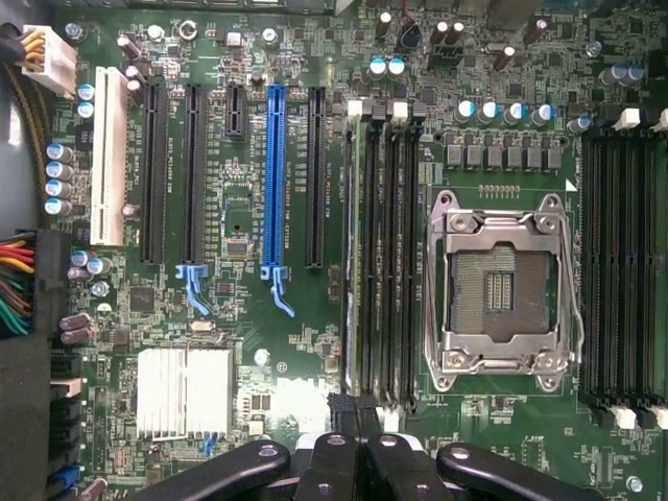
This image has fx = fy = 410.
**Estimate how far from the lens the socket near 501,281 is.**
About 212 mm.

**How far away from the viewer does the spot at pixel 328,26 sit?**
It's about 215 mm away.

**Tell me the distance between the spot at pixel 188,121 and the spot at pixel 499,101.**
Close to 161 mm.

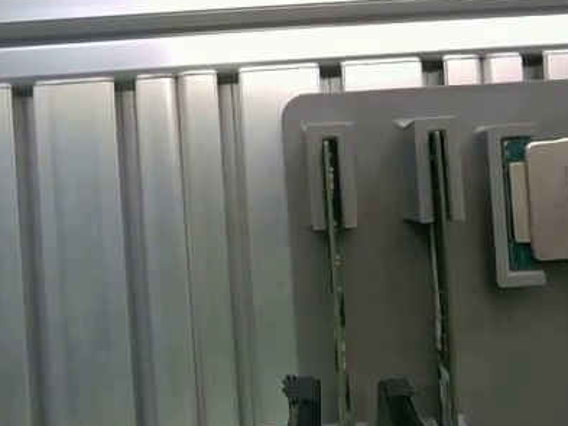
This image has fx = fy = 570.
**Estimate how far from the lens the ram near 334,264 is.**
About 196 mm.

**How far away from the viewer does the flat grey plastic holder near 554,380 sit?**
It's about 210 mm away.

**Tell me the distance between the spot at pixel 182,347 and the flat grey plastic holder near 554,380.**
Close to 141 mm.

